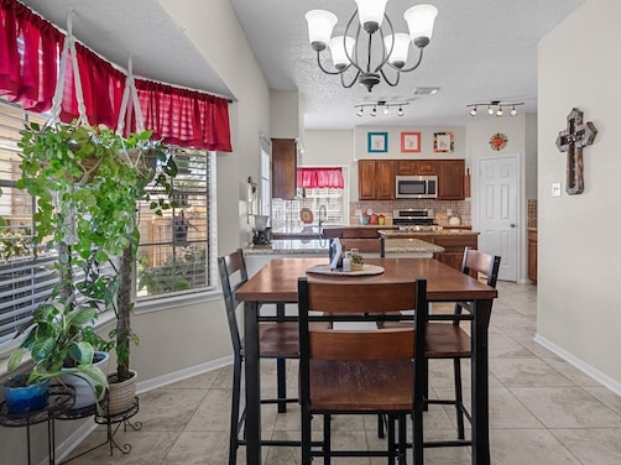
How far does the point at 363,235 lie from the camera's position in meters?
6.55

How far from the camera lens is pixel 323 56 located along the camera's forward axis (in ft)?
13.5

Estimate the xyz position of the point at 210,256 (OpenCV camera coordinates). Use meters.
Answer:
(-0.78, 0.18, 3.36)

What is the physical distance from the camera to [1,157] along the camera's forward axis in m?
1.84

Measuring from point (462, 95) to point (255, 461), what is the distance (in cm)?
528

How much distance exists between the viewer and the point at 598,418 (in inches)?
93.4

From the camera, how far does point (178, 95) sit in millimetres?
2994

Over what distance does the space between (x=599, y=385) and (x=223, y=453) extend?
247cm

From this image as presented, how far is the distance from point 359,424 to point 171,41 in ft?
7.63

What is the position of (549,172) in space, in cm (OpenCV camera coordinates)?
(202, -51, 346)

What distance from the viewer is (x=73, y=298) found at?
6.39 feet

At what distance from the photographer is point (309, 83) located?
16.1ft

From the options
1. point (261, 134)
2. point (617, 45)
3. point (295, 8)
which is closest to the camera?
point (617, 45)

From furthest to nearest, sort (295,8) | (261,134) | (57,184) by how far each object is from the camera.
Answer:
(261,134), (295,8), (57,184)

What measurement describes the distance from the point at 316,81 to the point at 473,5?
2089 millimetres

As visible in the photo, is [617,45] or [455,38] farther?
[455,38]

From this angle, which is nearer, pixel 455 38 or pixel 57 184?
pixel 57 184

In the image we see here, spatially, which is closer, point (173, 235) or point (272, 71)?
point (173, 235)

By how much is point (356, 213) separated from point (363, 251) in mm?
5022

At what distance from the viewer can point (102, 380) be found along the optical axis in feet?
5.50

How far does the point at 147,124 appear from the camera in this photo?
2.83 metres

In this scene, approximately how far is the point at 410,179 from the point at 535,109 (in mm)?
2263

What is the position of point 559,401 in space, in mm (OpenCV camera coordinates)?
(1547, 1043, 2599)
